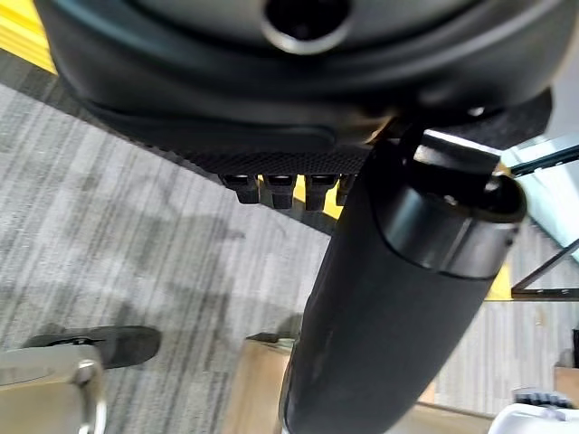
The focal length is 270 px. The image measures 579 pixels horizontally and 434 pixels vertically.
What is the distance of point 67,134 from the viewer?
0.468m

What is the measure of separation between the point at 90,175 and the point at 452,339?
593 millimetres

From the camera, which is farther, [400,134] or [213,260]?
[213,260]

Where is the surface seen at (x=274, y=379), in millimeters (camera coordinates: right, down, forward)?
(-52, 259, 478)

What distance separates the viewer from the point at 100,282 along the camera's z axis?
0.470 m

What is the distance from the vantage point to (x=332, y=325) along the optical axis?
74mm

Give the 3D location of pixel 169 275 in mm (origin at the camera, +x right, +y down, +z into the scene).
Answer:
(-258, 86, 525)

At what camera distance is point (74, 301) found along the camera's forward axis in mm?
448

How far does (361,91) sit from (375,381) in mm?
73

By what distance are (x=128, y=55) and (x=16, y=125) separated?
1.979 ft

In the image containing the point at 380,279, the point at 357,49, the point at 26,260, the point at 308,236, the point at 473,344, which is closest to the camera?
the point at 357,49

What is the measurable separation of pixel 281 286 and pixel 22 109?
567 mm

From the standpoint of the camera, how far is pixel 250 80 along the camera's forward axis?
0.046 metres

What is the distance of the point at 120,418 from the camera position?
18.05 inches

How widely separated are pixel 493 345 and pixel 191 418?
1152mm

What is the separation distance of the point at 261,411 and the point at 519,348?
4.251 ft

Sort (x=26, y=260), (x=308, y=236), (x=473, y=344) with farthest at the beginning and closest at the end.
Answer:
(x=473, y=344) → (x=308, y=236) → (x=26, y=260)

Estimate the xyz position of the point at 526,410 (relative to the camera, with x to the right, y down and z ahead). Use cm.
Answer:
(17.4, 14.1, 21.4)

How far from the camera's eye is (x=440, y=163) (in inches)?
2.27

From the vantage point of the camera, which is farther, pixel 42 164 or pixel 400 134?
pixel 42 164

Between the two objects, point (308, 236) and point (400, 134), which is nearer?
point (400, 134)

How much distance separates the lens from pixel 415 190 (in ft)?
0.181

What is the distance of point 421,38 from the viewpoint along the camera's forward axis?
40mm
